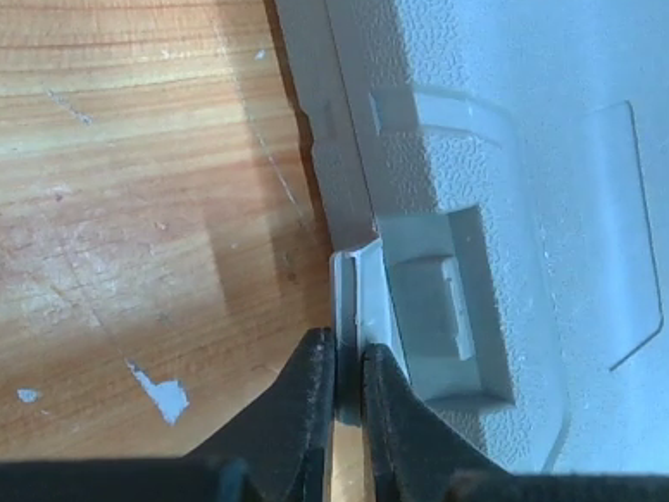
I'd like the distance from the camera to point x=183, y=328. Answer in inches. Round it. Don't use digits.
six inches
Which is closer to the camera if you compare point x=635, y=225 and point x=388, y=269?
point x=388, y=269
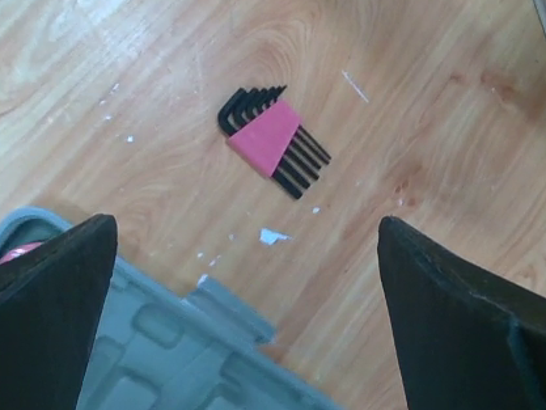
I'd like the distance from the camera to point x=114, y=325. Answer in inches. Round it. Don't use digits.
nine inches
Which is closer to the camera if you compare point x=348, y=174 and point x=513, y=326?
point x=513, y=326
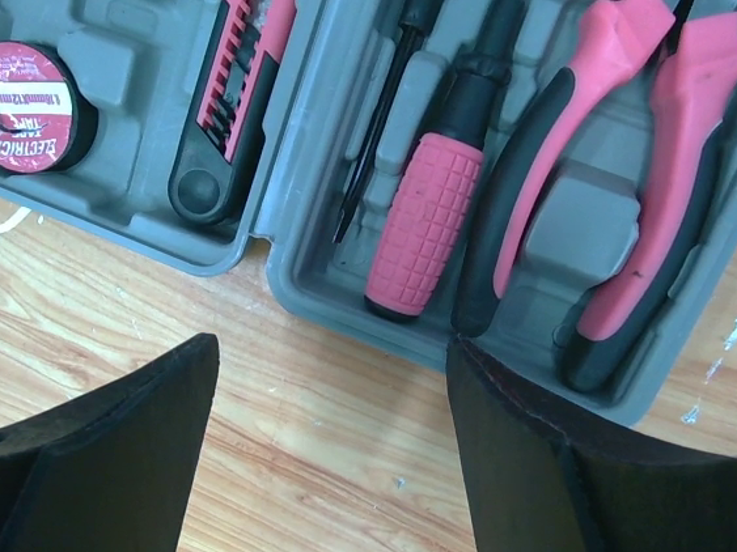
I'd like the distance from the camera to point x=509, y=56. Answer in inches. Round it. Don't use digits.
six inches
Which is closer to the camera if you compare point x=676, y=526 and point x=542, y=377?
point x=676, y=526
